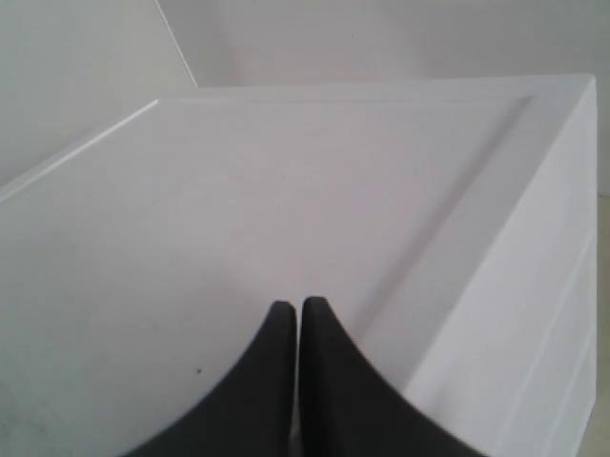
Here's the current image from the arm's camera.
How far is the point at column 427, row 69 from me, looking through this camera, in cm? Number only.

54.8

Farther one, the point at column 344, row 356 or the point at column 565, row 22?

point at column 565, row 22

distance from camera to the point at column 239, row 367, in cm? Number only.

8.4

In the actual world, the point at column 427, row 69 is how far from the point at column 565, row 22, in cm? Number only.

16.0

